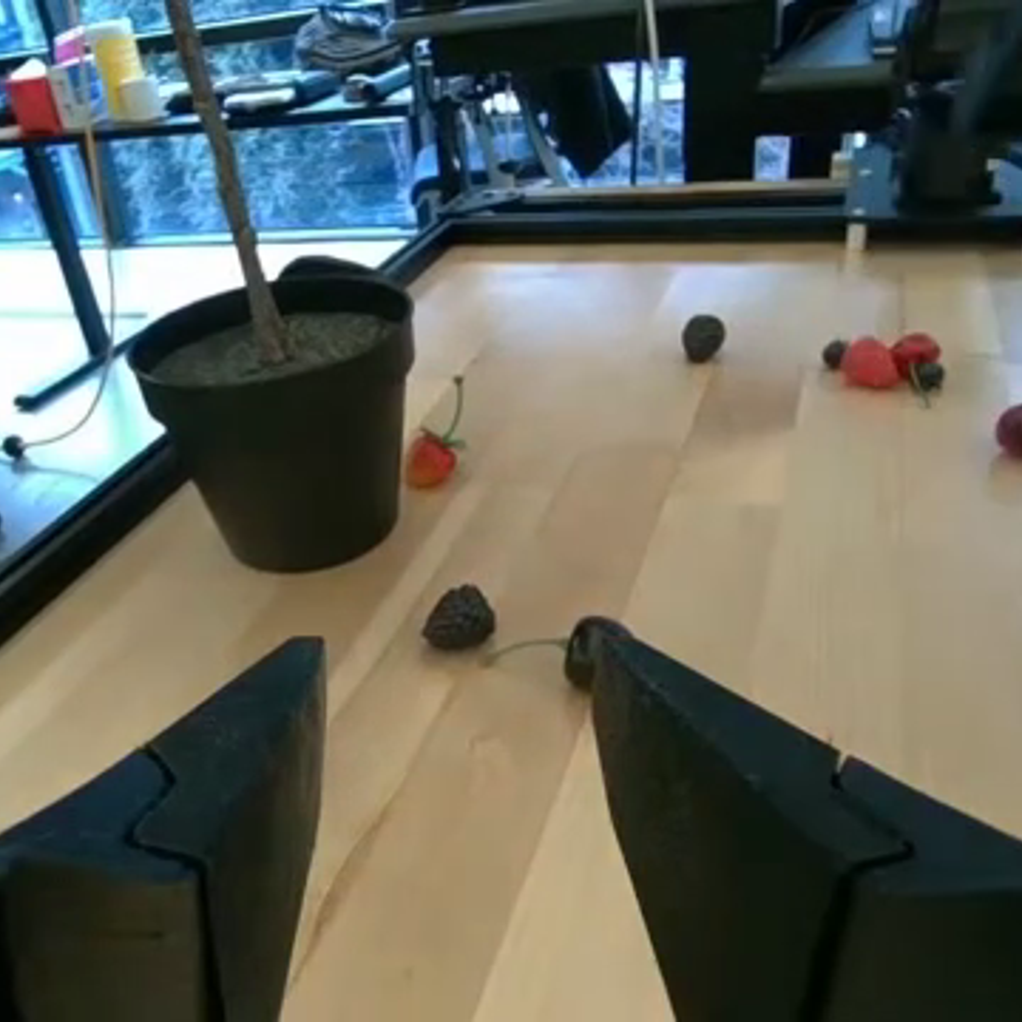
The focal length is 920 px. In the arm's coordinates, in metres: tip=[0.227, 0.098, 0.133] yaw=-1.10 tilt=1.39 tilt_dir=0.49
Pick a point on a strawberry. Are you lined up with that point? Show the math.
Strawberry: at (435, 444)
Where the gripper would land if it went straight down: below the image
Gap right in the image ≈ -0.001 m
Gap up in the image ≈ 0.313 m
Image right, in the arm's axes = (cos(yaw), sin(yaw)) = (cos(-1.10), sin(-1.10)) = (0.454, -0.891)
Image up, in the arm's axes = (-sin(yaw), cos(yaw)) = (0.891, 0.454)
Move = gap right × image right + gap up × image up = -0.001 × (0.454, -0.891) + 0.313 × (0.891, 0.454) = (0.278, 0.143) m
Goal = tip + move = (0.227, 0.098) + (0.278, 0.143) = (0.505, 0.241) m
Distance to move = √(0.278² + 0.143²) = 0.313 m
Lined up (within 0.02 m)? 0.313 ≥ 0.02, so no
